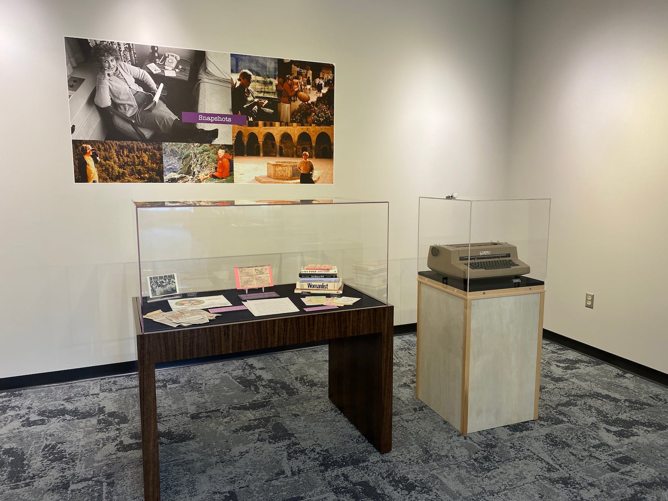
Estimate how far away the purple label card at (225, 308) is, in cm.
227.0
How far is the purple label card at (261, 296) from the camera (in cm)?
248.0
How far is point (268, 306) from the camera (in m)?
2.326
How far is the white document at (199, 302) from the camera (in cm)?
231.6
